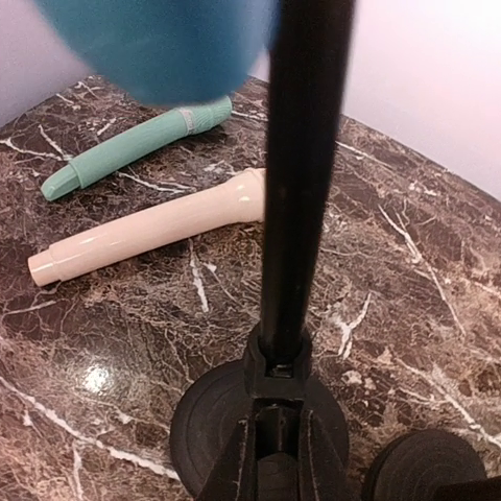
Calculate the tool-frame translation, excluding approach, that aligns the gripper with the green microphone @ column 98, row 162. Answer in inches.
6.7 inches to the left, 1.2 inches up

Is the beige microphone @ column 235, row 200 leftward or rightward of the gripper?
Left

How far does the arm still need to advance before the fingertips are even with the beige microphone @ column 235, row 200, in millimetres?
225 millimetres

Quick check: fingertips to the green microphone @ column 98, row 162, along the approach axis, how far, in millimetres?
253 millimetres

